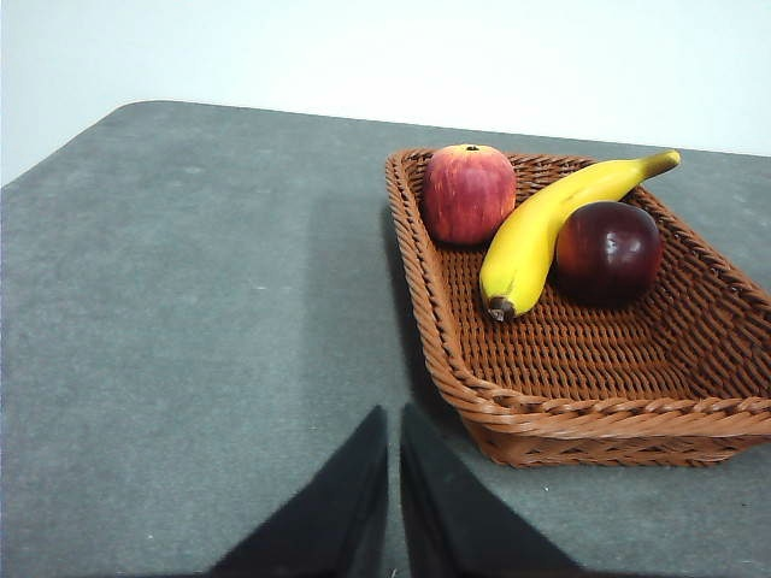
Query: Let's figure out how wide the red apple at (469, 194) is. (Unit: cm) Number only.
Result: 6.5
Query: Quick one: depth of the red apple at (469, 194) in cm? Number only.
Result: 37.6
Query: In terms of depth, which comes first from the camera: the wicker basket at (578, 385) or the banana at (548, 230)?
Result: wicker basket
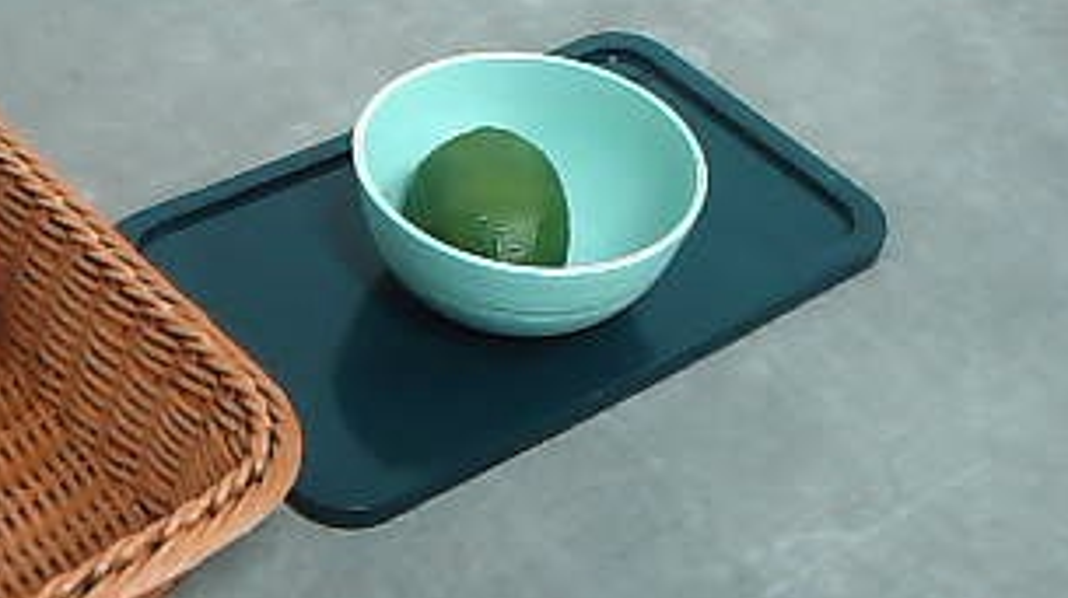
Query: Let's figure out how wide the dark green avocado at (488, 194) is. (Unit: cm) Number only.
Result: 5.4
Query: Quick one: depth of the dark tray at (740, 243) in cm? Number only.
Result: 59.4
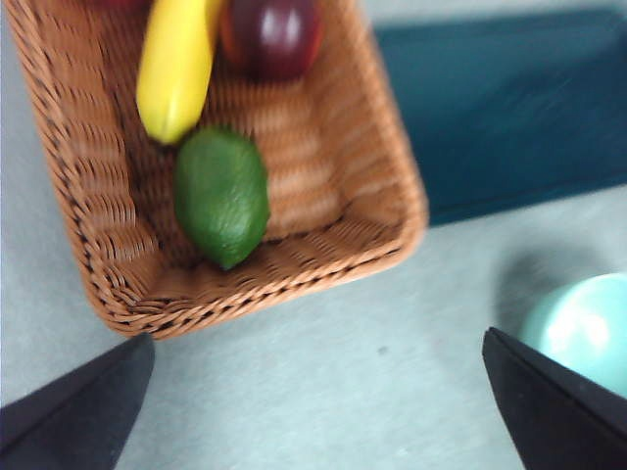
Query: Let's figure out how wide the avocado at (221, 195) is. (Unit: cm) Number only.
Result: 5.4
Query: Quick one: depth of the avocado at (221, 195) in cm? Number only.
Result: 24.9
